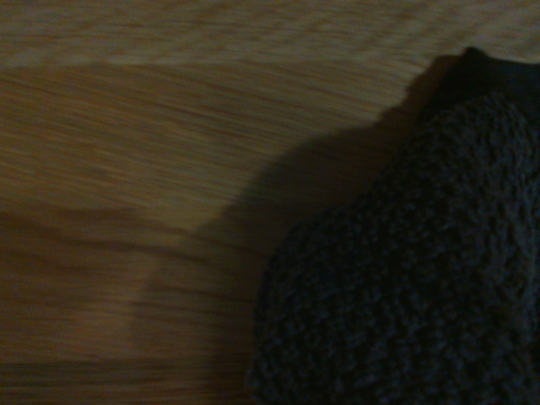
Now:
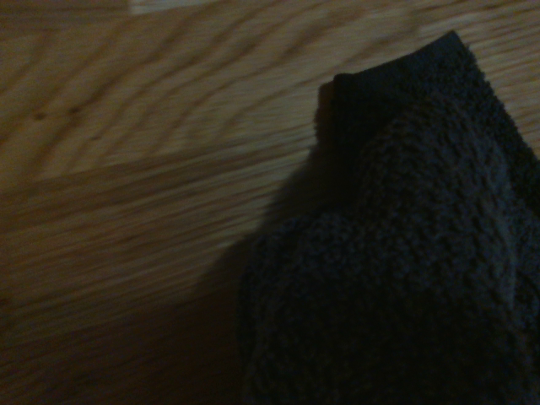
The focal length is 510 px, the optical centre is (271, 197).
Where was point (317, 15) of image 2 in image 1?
out of view
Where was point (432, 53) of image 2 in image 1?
out of view
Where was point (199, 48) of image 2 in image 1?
out of view
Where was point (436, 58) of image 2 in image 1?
out of view
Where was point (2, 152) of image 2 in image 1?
out of view
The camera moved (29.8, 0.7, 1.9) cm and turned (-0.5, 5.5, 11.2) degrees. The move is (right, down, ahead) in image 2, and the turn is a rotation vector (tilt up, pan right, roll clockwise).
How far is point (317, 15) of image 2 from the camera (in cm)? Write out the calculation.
In image 1: out of view, so can't triangulate
Depth ≈ 19.0 cm
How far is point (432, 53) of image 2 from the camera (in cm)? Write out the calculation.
In image 1: out of view, so can't triangulate
Depth ≈ 18.6 cm
